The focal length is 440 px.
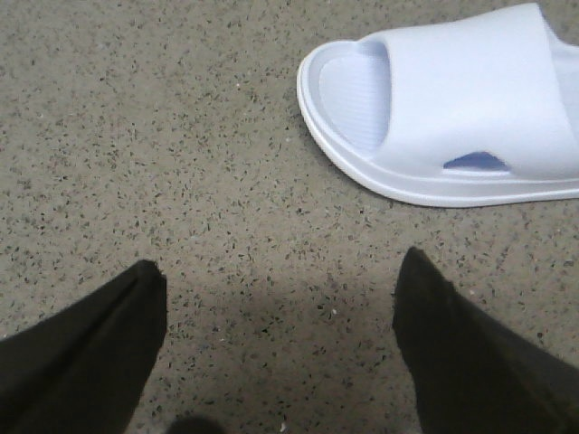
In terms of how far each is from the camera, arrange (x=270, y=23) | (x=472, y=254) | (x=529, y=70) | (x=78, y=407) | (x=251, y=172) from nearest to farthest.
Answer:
(x=78, y=407) → (x=529, y=70) → (x=472, y=254) → (x=251, y=172) → (x=270, y=23)

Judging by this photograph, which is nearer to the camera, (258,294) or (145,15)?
(258,294)

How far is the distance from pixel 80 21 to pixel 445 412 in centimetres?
31.9

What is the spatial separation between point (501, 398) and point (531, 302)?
0.164m

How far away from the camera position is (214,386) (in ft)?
0.662

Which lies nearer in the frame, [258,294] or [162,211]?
[258,294]

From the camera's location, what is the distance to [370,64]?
259mm

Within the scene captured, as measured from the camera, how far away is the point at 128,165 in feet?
0.829

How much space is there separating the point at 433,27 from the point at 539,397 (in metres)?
0.210

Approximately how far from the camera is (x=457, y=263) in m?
0.225

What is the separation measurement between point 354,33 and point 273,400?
0.228 metres

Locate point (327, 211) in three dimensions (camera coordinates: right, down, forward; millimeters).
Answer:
(20, 8, 239)

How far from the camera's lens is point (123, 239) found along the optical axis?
233 mm

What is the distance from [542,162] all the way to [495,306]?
72mm

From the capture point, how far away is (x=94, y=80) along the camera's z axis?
280 mm

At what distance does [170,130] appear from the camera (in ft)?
0.862

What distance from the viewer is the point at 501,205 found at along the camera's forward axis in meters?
0.240

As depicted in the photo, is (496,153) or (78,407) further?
(496,153)

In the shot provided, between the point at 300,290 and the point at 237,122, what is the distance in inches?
4.25

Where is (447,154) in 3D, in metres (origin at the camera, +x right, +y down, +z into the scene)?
(0.076, -0.021, 0.216)

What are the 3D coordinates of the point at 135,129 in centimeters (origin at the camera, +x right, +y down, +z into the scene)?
(-9.2, -4.0, 26.3)

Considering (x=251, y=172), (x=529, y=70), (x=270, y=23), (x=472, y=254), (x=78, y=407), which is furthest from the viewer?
(x=270, y=23)

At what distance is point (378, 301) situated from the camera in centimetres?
21.7
